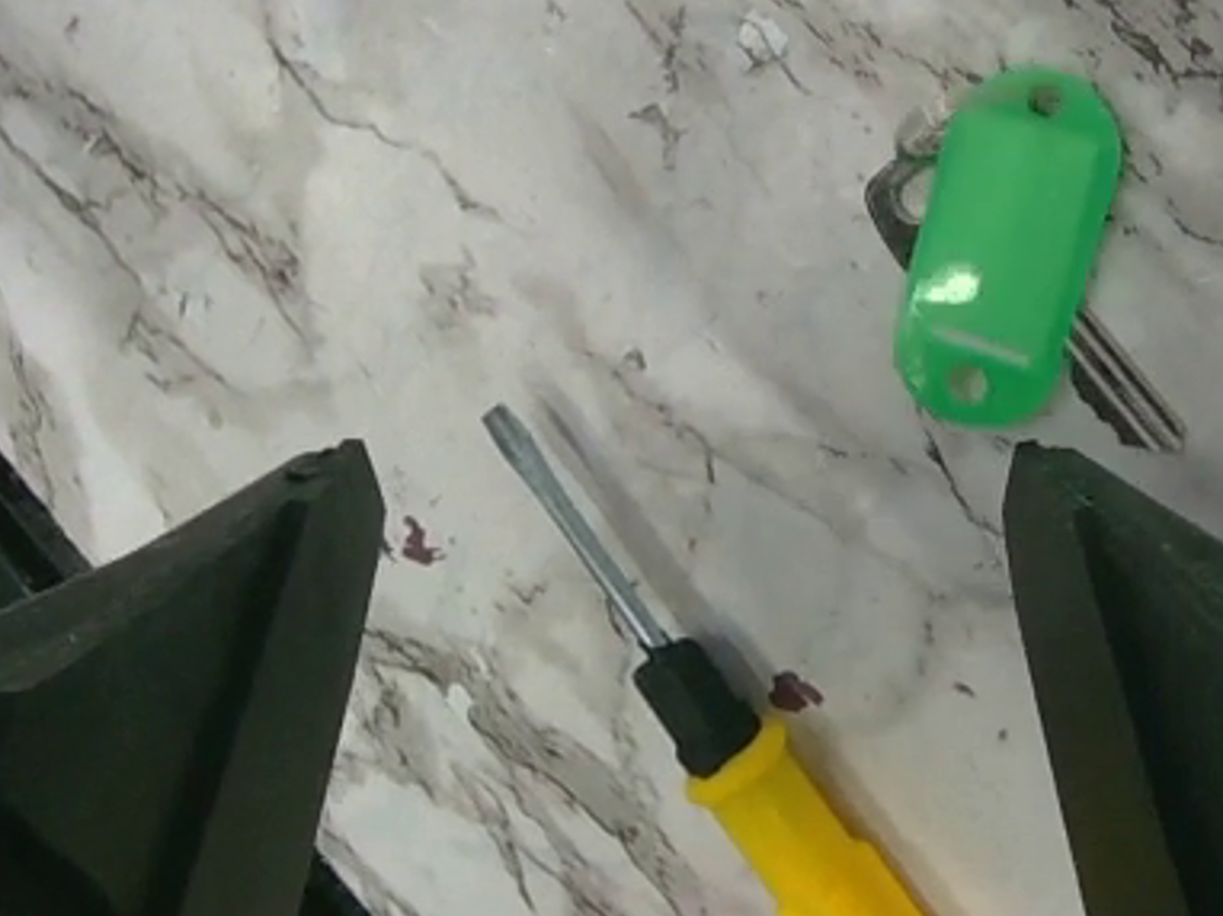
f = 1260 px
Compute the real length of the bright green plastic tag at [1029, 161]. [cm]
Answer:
About 4.8 cm.
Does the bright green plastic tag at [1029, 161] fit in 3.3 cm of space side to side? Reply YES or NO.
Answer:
YES.
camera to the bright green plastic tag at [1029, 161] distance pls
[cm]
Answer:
About 15.3 cm.
